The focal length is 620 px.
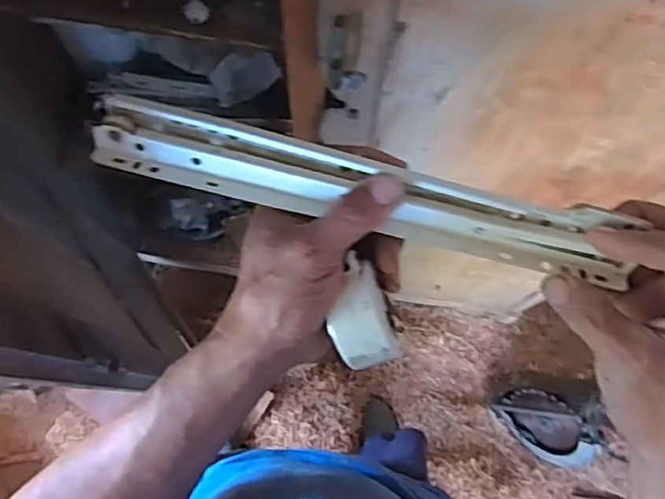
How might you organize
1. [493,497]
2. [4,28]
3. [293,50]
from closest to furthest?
[293,50]
[4,28]
[493,497]

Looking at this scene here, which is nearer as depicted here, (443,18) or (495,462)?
(443,18)

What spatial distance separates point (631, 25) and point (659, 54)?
0.139 feet

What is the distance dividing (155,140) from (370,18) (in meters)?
0.211

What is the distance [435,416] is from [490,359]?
0.716 feet

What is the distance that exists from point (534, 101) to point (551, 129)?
61 mm

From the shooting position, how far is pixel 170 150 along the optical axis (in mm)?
337

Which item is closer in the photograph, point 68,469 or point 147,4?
point 68,469

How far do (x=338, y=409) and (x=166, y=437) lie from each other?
42.83 inches

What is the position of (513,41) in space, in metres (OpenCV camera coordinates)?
(0.131, -0.151, 0.464)

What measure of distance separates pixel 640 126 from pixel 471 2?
22.8 cm

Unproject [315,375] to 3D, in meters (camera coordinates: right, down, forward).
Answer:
(-0.041, 0.291, 1.432)

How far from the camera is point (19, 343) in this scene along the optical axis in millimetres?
381

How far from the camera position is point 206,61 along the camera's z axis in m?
0.852

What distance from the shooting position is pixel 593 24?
43.6 cm

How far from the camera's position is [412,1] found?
427mm

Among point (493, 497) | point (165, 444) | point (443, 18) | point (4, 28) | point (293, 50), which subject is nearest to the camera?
point (165, 444)

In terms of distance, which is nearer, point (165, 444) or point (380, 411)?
point (165, 444)

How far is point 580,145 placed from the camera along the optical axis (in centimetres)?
60.9

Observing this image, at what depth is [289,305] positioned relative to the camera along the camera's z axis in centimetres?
31.9

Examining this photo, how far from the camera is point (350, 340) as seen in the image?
33.4cm

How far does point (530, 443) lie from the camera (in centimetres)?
150.4

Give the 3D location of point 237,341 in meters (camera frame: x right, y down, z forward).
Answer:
(-0.051, 0.050, 0.332)
